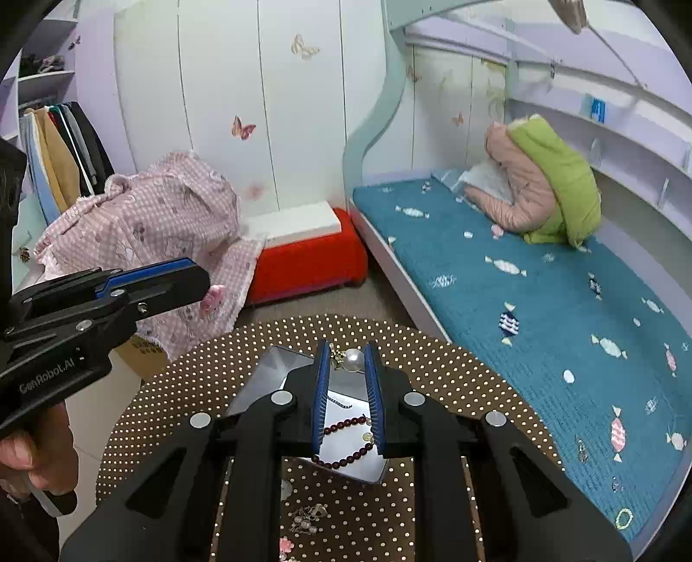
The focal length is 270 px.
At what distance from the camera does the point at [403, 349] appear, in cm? 31.9 cm
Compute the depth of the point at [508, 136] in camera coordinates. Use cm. 91.3 cm
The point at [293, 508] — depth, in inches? 7.1 in
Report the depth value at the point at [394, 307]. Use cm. 132.7 cm
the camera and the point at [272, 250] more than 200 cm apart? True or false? false
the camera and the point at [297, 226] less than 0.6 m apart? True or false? false
